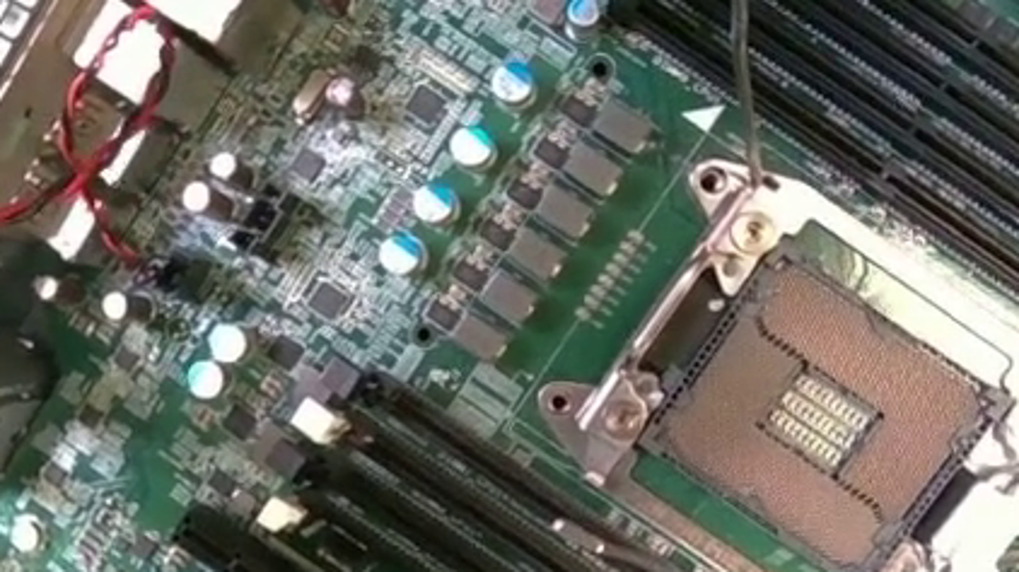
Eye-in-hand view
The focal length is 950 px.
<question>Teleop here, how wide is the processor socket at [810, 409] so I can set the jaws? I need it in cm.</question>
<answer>5.9 cm</answer>
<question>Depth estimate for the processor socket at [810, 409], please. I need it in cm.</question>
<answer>20.2 cm</answer>
